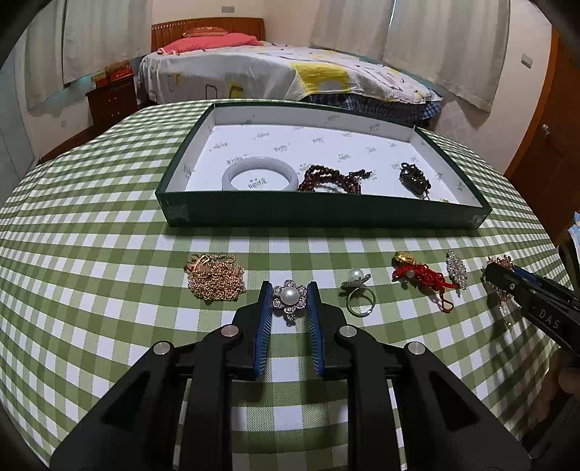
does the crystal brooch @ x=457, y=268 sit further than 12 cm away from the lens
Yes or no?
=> yes
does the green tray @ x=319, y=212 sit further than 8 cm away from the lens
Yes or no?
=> yes
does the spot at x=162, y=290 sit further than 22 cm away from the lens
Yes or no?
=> no
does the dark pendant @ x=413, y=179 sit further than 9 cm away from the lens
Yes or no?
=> yes
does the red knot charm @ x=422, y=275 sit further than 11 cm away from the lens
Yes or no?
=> yes
